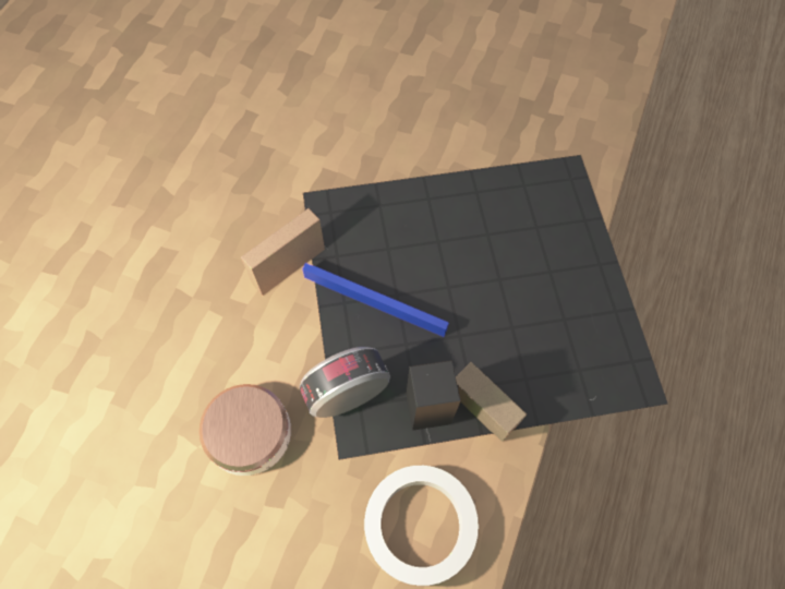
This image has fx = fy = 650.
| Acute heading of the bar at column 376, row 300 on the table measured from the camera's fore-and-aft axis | 67° |
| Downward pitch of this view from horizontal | 66° |
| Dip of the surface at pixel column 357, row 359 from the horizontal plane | 23° |
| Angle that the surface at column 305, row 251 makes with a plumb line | 0° |
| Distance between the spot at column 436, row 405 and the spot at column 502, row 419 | 0.086 m |
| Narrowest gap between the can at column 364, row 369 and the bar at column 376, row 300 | 0.061 m |
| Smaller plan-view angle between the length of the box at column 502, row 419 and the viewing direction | 46° |
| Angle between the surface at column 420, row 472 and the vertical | 90° |
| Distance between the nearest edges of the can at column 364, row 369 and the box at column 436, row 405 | 0.018 m |
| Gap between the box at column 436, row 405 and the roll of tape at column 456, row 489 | 0.039 m |
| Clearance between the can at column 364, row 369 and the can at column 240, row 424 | 0.022 m |
